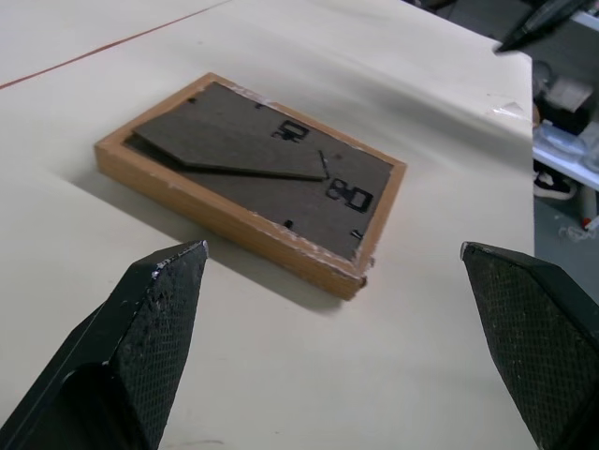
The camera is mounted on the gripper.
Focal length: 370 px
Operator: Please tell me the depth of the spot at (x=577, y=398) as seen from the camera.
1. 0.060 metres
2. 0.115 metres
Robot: 1.
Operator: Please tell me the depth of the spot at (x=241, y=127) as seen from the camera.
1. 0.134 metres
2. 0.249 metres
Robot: 2.
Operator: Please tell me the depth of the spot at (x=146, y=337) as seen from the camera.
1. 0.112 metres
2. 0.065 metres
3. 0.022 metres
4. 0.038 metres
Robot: 2.
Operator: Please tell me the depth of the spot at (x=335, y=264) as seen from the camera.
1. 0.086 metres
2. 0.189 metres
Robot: 2.
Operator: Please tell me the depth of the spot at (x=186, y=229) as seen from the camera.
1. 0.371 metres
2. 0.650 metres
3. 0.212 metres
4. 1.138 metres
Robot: 3.
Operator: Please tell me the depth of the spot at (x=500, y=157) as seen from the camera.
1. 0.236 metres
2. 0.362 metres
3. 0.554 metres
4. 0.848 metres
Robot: 2.
